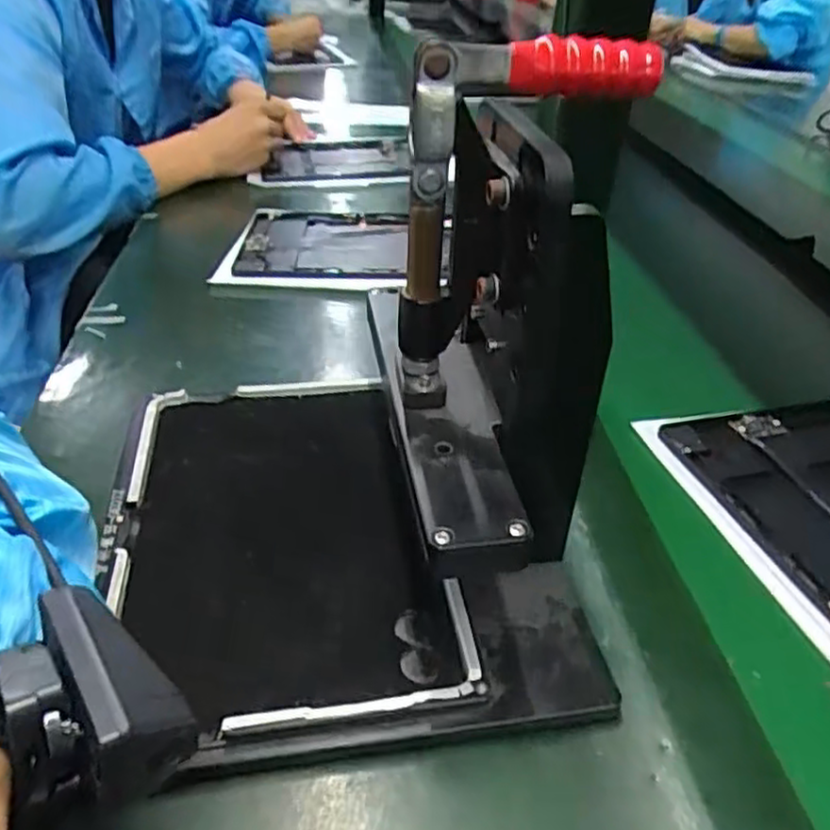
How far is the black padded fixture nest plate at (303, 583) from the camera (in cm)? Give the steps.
Opposite edges: (121, 616), (468, 616)
Real size ~ 19.1 cm
Apparent size = 468 - 121 = 347 px
Focal length ~ 710 px
Depth = focal length * real size / apparent size = 710 * 19.1 / 347 = 39.1 cm
